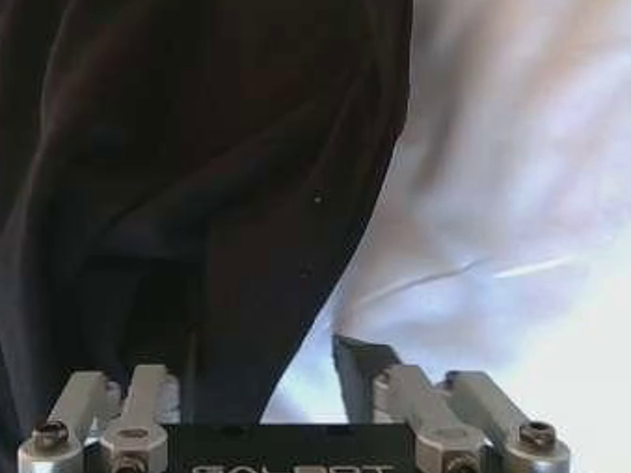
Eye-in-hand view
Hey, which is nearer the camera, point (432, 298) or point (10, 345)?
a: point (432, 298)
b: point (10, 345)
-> a: point (432, 298)
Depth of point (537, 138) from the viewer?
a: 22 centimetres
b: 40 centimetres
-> a: 22 centimetres
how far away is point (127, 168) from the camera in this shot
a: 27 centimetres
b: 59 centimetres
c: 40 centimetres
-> a: 27 centimetres
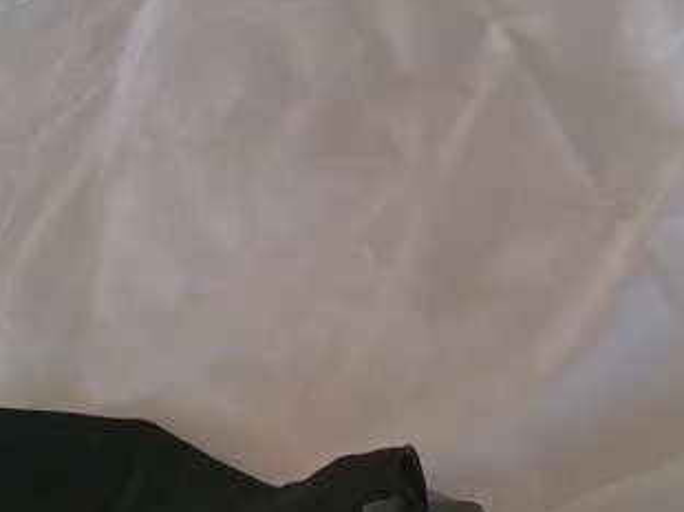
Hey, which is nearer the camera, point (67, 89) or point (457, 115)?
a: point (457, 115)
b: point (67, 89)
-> a: point (457, 115)
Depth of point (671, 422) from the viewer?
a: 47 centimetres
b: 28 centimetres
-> b: 28 centimetres
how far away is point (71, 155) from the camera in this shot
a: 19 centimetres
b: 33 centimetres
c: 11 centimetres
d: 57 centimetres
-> d: 57 centimetres
